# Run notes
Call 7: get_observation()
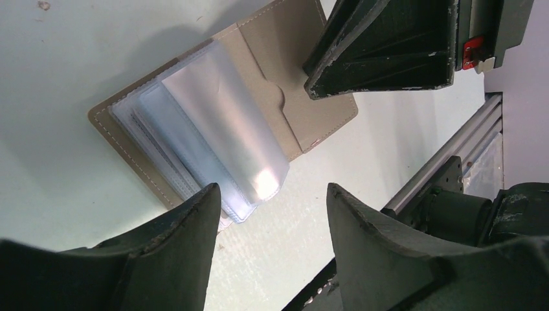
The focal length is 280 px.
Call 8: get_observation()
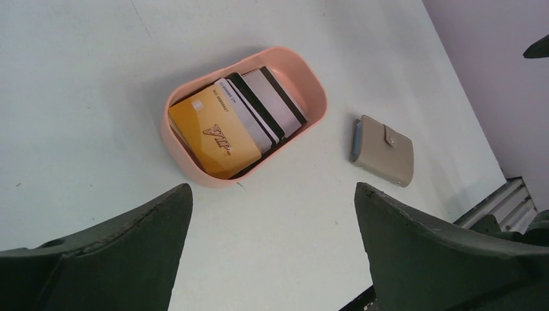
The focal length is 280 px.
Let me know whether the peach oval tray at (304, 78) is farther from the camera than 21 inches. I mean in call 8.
No.
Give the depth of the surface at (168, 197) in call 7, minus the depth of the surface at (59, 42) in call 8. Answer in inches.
-3.6
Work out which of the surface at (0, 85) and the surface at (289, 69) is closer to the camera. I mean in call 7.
surface at (0, 85)
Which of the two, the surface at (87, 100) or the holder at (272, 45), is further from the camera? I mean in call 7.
holder at (272, 45)
